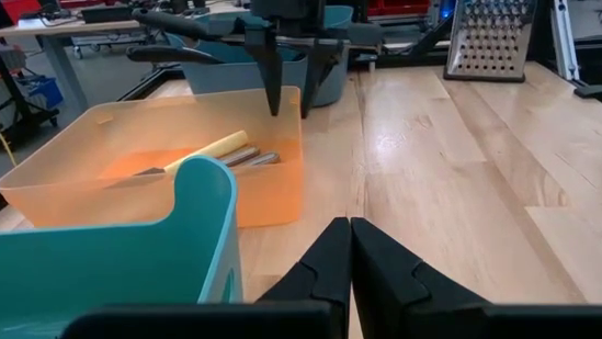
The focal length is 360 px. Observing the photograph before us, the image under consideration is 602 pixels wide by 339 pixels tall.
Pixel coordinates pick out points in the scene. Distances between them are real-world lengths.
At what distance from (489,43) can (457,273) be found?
1.578 feet

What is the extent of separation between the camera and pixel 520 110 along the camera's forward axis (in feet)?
1.617

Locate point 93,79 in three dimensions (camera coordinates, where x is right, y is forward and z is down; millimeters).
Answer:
(-2225, 3915, -967)

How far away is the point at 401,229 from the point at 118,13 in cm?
251.6

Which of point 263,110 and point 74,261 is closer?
point 74,261

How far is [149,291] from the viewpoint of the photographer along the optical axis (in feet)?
0.790

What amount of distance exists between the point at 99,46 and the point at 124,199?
5927mm

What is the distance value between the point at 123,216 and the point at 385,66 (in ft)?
1.921

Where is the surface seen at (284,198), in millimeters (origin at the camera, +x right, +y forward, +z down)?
(-14, 306, 25)

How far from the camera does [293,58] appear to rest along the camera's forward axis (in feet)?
1.797

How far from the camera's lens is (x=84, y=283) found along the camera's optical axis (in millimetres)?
241

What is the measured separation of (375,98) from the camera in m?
0.580

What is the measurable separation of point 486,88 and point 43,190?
0.605 meters

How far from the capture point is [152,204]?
27.3cm

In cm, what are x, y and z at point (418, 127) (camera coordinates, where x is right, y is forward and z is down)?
(16.0, 47.6, -5.7)

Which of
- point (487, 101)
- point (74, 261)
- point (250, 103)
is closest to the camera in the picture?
point (74, 261)

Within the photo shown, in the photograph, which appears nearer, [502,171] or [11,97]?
[502,171]

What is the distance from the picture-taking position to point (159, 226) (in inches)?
8.72

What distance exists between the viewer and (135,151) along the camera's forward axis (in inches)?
18.23

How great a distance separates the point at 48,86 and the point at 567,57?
156.83 inches

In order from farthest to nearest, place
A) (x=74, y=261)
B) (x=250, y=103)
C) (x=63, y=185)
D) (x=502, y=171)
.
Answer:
1. (x=250, y=103)
2. (x=502, y=171)
3. (x=63, y=185)
4. (x=74, y=261)

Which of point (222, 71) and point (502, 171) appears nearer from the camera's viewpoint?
point (502, 171)

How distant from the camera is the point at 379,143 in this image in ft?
1.466
